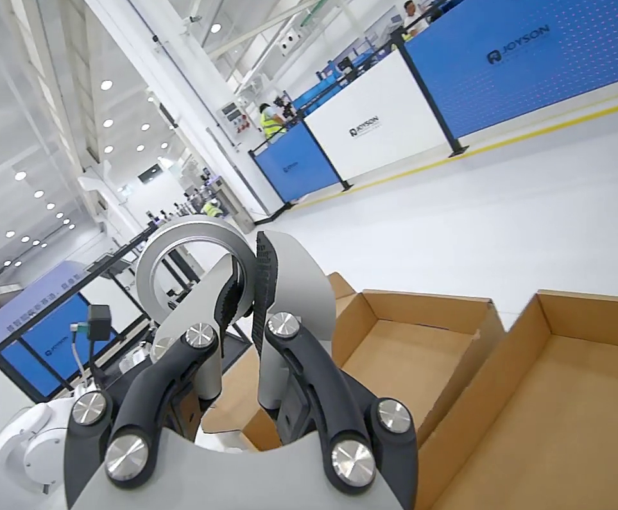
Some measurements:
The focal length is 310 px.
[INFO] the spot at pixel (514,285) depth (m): 1.42
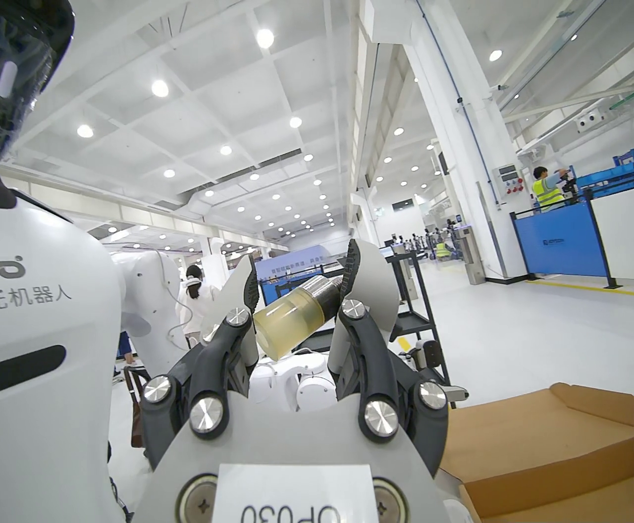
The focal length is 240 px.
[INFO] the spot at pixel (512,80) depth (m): 3.53
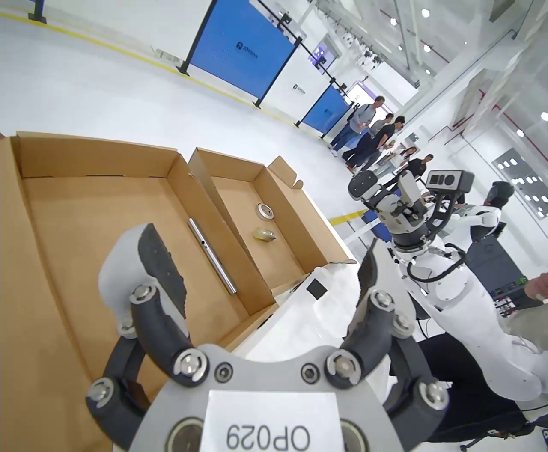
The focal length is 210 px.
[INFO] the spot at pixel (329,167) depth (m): 4.32
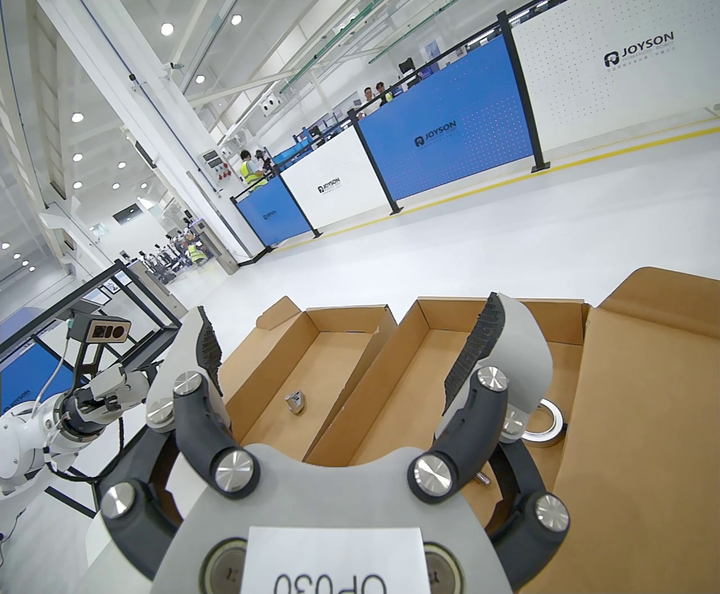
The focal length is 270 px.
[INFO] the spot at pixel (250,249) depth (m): 4.41
